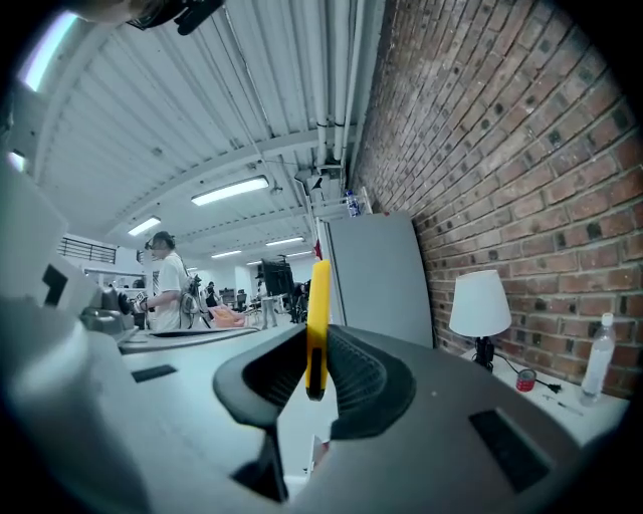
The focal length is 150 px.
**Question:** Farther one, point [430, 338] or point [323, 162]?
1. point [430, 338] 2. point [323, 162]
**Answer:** 2.

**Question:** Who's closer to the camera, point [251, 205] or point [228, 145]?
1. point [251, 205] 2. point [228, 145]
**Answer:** 2.

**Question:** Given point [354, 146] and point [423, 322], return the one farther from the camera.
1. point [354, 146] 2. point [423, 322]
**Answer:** 1.

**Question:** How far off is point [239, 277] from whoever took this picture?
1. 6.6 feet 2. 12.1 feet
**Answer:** 2.

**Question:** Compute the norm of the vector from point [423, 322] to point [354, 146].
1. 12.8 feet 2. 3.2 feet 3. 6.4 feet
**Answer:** 3.

